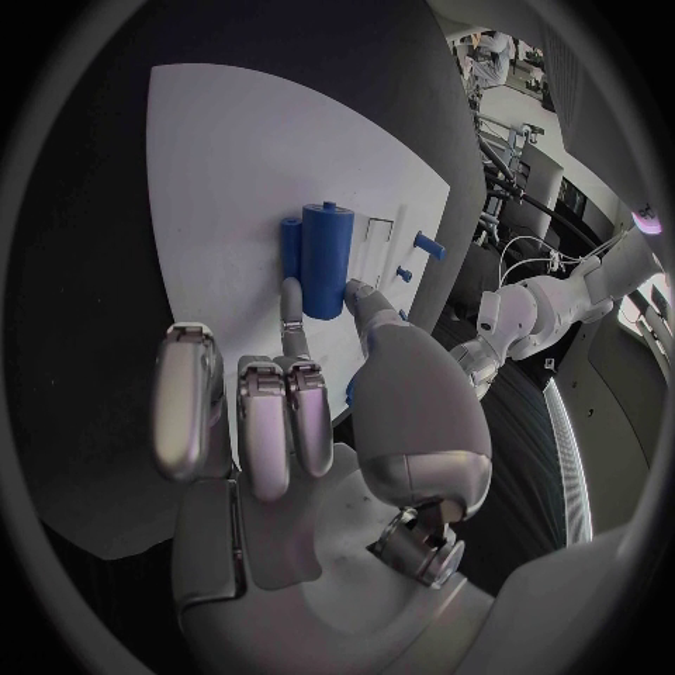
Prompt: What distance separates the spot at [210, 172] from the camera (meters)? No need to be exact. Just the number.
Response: 0.07

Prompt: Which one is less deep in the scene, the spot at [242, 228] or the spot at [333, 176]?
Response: spot at [242, 228]

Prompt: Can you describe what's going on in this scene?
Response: A metallic robot hand is reaching toward a large blue cylinder on a white surface, with its thumb and a finger close to the cylinder. Other blue pieces lie nearby on the same surface. Another pale robot arm and some cluttered equipment can be seen off to the right.

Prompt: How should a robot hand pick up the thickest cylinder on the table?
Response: Grip its sides between thumb and finger.

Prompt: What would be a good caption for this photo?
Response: A robot hand reaches for a blue cylinder on a white surface.

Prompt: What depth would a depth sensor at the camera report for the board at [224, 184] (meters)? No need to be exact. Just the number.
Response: 0.08

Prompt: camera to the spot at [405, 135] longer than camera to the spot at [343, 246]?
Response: Yes

